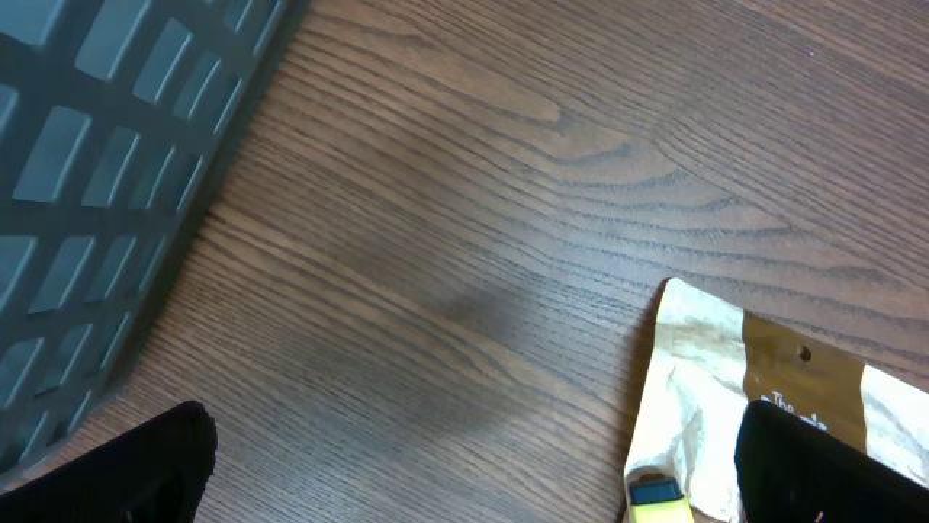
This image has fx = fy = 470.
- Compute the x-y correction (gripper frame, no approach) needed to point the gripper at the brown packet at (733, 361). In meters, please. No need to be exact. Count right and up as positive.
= 0.13, -0.07
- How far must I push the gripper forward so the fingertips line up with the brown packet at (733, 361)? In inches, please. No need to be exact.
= 4
